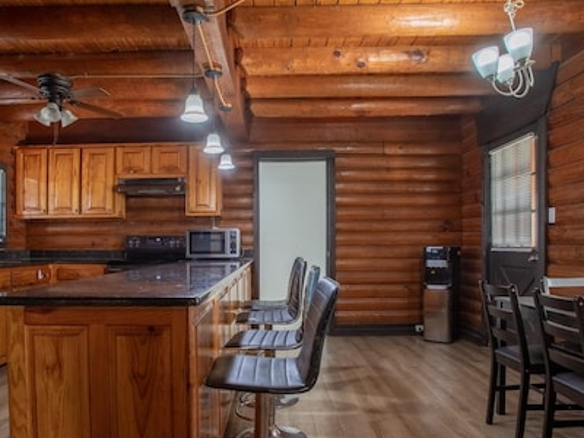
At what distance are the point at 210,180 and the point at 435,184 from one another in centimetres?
280

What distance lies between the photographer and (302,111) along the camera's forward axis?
192 inches

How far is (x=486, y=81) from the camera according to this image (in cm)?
429

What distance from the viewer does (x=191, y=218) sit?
17.9ft

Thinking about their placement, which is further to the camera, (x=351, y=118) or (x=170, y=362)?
(x=351, y=118)

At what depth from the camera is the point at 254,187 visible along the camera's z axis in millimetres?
5418

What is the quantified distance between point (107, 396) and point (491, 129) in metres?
4.58

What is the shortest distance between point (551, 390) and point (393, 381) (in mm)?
1467

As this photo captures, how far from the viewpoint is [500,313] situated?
2.63m

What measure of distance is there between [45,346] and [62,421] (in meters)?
0.27

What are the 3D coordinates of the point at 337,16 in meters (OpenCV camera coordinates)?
(0.31, -1.41, 3.16)

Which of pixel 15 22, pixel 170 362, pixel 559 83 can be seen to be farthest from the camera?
pixel 559 83

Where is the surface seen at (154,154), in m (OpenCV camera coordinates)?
(-1.67, -0.77, 5.14)

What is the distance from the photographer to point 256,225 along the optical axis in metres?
5.42

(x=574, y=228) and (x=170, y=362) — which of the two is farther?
(x=574, y=228)

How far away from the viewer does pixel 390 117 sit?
5.50 metres

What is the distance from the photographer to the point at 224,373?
1.66m

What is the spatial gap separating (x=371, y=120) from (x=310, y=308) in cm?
418

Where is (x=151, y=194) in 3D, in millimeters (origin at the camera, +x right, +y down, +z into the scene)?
(-1726, -281, 5170)

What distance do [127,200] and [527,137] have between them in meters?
4.50

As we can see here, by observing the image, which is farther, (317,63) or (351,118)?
(351,118)

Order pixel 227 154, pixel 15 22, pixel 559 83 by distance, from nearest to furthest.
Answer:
pixel 15 22
pixel 559 83
pixel 227 154

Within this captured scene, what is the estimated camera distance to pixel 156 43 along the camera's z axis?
11.4 ft
